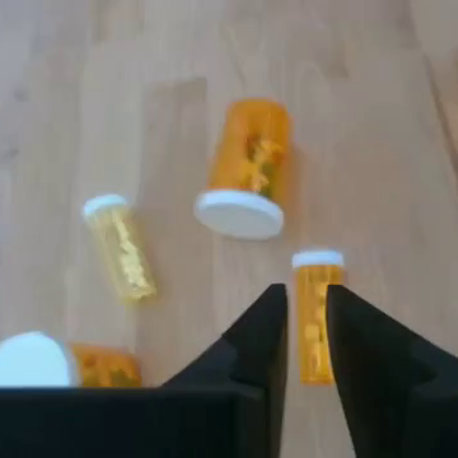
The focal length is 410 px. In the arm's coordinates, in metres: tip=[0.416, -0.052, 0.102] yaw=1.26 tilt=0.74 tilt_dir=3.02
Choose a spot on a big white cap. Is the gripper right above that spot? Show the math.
Big white cap: pixel (28, 361)
Where the gripper would land: (328, 348)
Offset right in the image ≈ -0.118 m
Offset up in the image ≈ -0.009 m
Image right, in the arm's axes = (cos(yaw), sin(yaw)) = (cos(1.26), sin(1.26)) = (0.306, 0.952)
Image up, in the arm's axes = (-sin(yaw), cos(yaw)) = (-0.952, 0.306)
Move = offset right · image right + offset up · image up = -0.118 · (0.306, 0.952) + (-0.009) · (-0.952, 0.306) = (-0.028, -0.115) m
New position = tip + move = (0.416, -0.052) + (-0.028, -0.115) = (0.388, -0.167) m
Length of the move = √((-0.028)² + (-0.115)²) = 0.118 m
Lined up (within 0.02 m)? 0.118 ≥ 0.02, so no
